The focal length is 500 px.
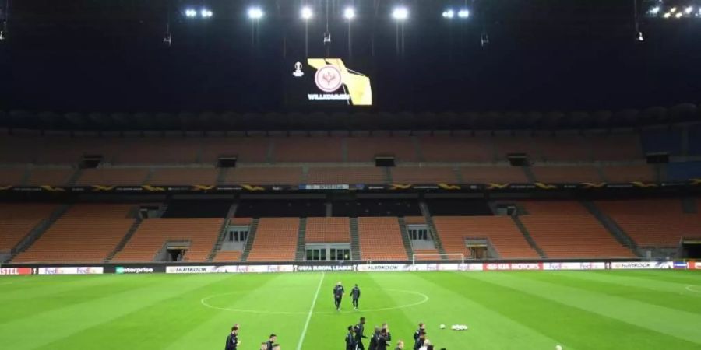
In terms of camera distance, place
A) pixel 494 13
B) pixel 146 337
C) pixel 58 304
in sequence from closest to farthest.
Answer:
pixel 146 337
pixel 58 304
pixel 494 13

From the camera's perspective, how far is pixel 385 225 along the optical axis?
5431 cm

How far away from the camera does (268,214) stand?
187 ft

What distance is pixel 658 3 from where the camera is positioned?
117 feet

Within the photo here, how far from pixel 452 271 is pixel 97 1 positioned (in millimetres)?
34714

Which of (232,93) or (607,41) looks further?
(232,93)

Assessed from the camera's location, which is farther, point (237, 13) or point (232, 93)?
point (232, 93)

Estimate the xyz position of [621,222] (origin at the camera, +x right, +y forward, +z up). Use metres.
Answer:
(29.07, 53.69, -5.05)

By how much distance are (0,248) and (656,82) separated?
67601 mm

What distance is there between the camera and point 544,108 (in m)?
58.8

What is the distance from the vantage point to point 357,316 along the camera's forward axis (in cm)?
2156

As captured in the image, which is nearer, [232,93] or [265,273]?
[265,273]

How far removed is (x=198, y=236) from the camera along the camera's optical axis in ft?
168

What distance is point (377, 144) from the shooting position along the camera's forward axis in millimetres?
64875

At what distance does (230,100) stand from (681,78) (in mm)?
47293

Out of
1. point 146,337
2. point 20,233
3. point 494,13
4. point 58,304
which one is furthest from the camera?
point 20,233

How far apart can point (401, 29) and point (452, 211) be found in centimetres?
2403

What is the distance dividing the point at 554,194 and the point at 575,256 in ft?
46.6

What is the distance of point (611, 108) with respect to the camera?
58.5 m

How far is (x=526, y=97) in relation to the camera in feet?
184

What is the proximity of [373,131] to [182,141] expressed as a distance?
24.7 metres

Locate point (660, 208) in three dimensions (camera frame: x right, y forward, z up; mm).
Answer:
(34773, 56156, -3709)

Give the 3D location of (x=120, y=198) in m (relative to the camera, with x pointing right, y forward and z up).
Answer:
(-27.18, 59.19, -2.81)
